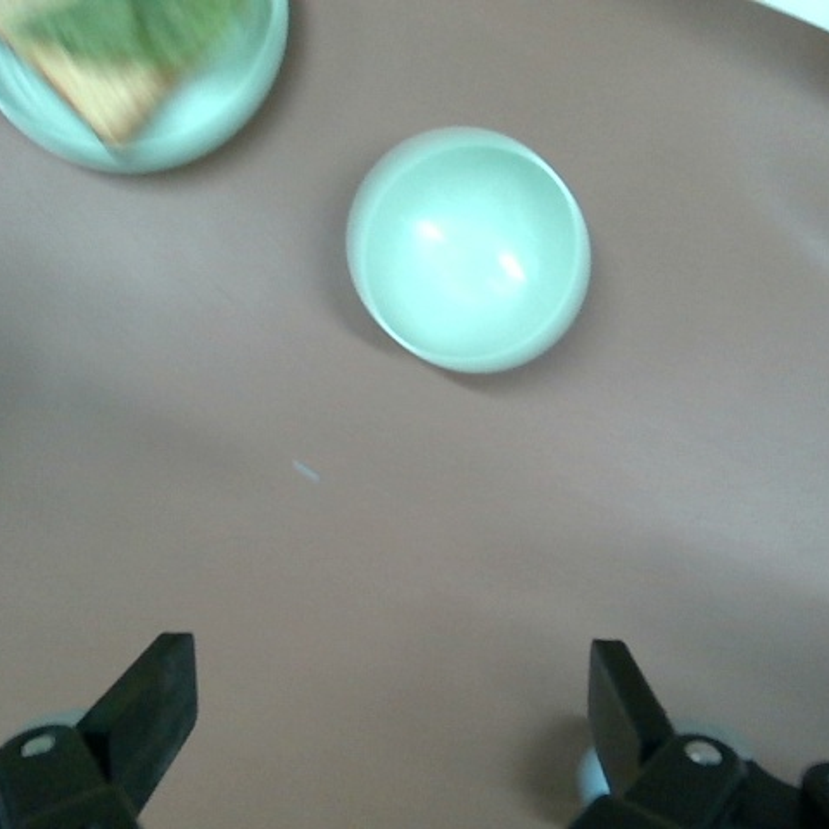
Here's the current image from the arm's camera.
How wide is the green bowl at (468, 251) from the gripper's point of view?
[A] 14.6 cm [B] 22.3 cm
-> [A]
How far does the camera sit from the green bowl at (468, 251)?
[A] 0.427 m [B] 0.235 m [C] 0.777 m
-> [A]
